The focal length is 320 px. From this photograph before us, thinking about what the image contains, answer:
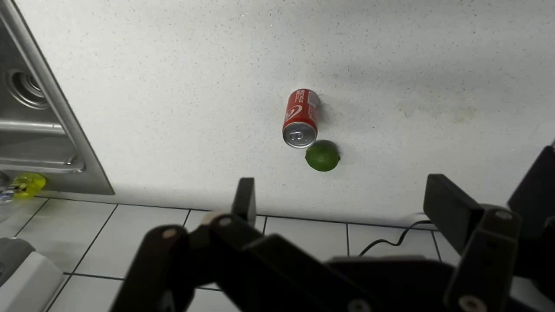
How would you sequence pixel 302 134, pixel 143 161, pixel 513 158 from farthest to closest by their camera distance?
pixel 143 161
pixel 513 158
pixel 302 134

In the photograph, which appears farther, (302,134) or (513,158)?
(513,158)

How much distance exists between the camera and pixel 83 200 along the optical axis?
872 millimetres

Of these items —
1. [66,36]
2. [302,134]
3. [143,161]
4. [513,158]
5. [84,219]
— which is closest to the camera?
[302,134]

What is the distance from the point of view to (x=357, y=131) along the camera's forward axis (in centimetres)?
60.8

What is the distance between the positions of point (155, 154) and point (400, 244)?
1.973 feet

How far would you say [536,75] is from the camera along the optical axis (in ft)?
1.633

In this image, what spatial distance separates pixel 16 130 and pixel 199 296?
0.691 metres

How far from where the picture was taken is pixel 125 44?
550 millimetres

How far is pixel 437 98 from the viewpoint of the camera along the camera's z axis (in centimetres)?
54.4

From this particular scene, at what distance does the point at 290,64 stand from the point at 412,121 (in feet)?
0.805

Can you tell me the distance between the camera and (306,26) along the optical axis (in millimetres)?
491

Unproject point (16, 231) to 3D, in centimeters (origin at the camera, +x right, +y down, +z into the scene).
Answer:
(-66.2, 18.7, 80.1)

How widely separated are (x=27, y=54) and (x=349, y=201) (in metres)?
0.712

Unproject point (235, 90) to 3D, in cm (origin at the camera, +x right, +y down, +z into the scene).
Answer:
(-8.0, -12.2, 58.3)

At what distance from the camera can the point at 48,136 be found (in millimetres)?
856

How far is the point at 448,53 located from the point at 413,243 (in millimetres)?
445

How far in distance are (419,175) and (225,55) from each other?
17.91 inches

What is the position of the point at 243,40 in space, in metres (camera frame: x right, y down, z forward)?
(-0.057, -0.190, 0.518)

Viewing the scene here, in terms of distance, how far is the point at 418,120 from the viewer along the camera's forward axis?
1.890 ft

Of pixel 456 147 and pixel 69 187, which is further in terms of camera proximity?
pixel 69 187

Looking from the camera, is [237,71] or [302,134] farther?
[237,71]

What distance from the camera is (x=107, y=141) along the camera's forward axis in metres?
0.712
